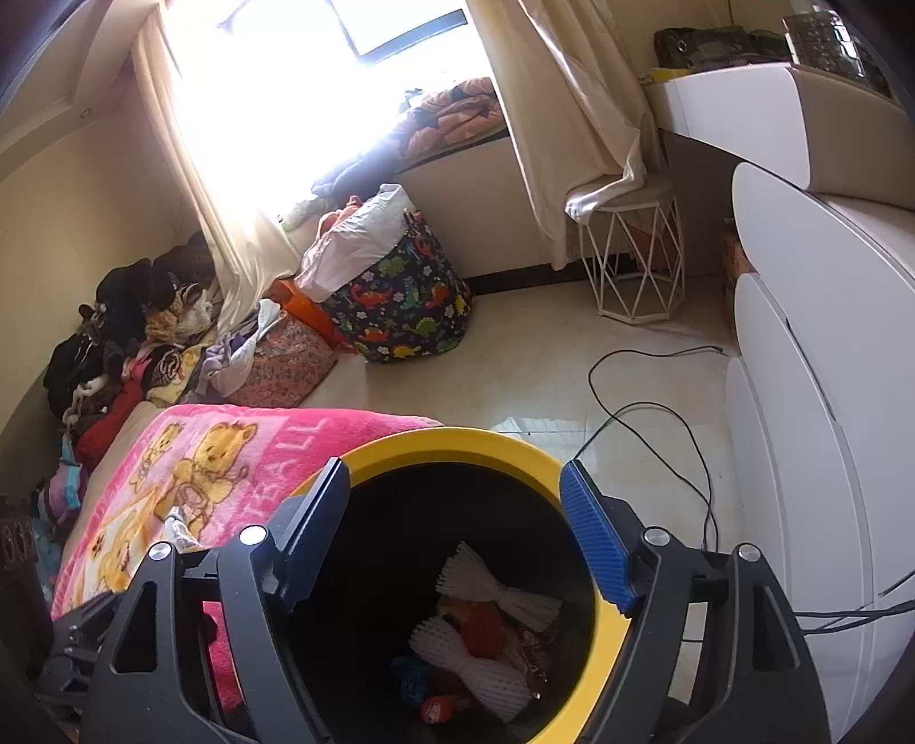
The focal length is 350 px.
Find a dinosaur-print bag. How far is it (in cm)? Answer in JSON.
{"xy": [408, 305], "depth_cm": 117.6}
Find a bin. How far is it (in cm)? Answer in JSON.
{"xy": [430, 489], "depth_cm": 27.6}
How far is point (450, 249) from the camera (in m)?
1.409
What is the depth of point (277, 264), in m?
1.581
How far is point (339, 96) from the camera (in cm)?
131.0
